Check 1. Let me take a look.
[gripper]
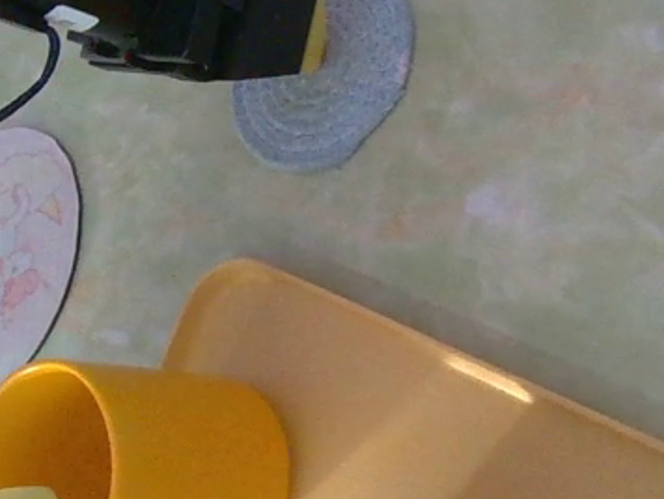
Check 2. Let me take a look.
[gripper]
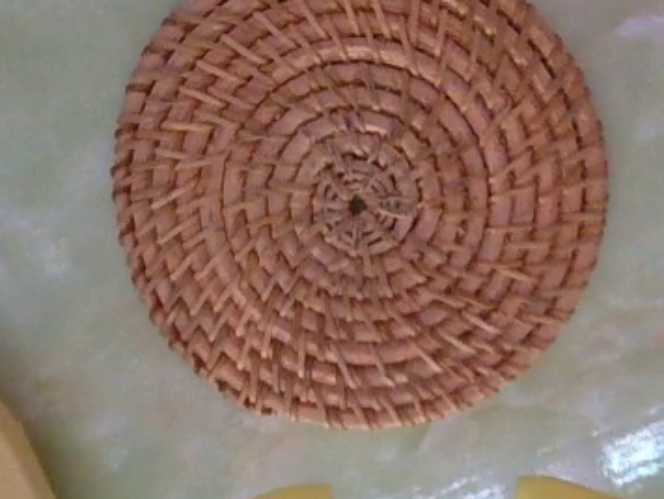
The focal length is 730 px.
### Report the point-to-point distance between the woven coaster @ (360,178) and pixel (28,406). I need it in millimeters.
Around 96 mm

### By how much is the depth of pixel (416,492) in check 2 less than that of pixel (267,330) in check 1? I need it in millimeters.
161 mm

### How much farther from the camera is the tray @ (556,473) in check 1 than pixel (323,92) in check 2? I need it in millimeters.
95 mm

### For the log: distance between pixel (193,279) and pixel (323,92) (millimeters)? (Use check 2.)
Around 51 mm

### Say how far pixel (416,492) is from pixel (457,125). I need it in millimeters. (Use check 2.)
Around 87 mm

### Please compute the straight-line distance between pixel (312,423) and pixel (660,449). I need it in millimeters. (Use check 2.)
Around 82 mm

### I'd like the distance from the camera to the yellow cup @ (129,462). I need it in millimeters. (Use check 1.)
Around 235 mm

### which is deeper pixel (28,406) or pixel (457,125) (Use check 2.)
Pixel (28,406)

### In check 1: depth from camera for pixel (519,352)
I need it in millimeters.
Around 270 mm

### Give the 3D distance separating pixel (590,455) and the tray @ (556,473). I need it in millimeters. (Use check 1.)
Around 14 mm

